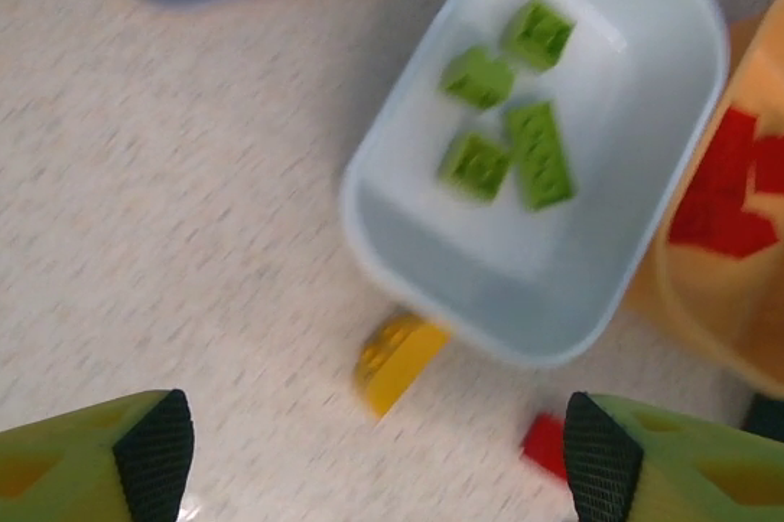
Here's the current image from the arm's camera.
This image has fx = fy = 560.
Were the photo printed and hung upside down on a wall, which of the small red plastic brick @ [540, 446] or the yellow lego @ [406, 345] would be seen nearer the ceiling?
the small red plastic brick

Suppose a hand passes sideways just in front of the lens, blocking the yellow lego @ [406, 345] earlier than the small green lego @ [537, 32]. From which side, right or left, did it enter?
left

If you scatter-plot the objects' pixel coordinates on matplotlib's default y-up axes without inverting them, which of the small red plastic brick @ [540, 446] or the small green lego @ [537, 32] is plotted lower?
the small green lego

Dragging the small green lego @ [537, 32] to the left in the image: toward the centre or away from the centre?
toward the centre

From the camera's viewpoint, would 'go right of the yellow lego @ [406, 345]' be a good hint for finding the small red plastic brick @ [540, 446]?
yes

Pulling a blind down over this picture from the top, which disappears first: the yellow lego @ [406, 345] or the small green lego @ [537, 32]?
the small green lego

